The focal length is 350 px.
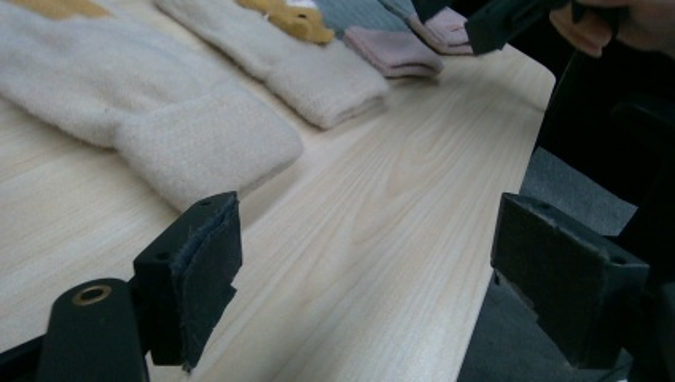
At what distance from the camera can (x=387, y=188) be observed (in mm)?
199

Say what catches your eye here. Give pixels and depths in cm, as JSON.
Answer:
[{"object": "cream cuff", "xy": [210, 147], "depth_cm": 15.8}]

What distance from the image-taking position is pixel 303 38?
0.810 ft

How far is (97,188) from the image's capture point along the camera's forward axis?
14.3 centimetres

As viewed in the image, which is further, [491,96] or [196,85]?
[491,96]

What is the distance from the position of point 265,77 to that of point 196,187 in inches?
4.21

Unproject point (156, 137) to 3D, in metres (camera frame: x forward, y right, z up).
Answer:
(0.150, -0.079, 0.023)

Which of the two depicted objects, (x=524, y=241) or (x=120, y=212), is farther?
(x=120, y=212)

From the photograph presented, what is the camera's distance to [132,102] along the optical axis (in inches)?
6.49

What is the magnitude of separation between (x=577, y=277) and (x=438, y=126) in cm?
19.8

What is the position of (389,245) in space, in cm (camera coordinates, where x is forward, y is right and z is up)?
(17.3, 2.6, -2.7)

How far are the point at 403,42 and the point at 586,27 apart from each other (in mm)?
130

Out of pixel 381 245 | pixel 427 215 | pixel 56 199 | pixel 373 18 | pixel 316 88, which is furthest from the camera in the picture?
pixel 373 18

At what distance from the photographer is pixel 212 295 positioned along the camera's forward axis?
7.7 centimetres

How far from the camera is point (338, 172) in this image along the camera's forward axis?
0.636 ft

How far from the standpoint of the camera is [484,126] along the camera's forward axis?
10.97 inches

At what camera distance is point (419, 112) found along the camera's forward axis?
261 millimetres
